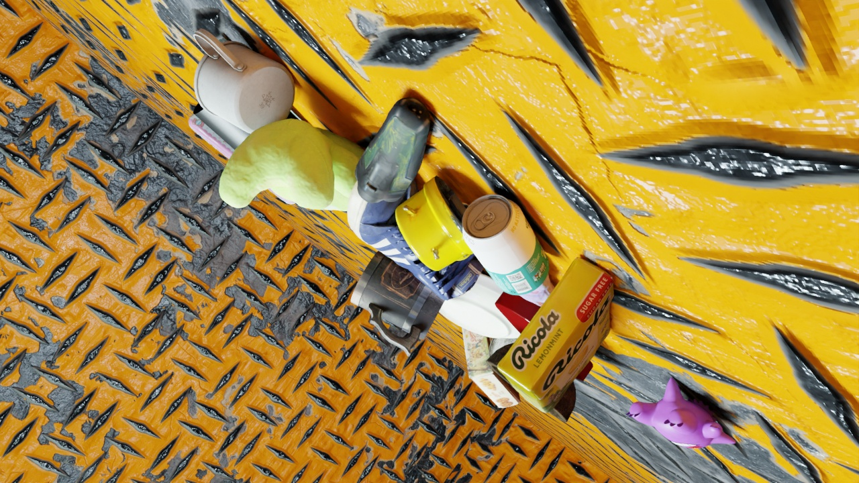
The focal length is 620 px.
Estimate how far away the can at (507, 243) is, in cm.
55.2
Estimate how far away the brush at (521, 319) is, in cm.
77.4
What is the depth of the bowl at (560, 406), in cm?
76.9
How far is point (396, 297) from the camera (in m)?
0.76
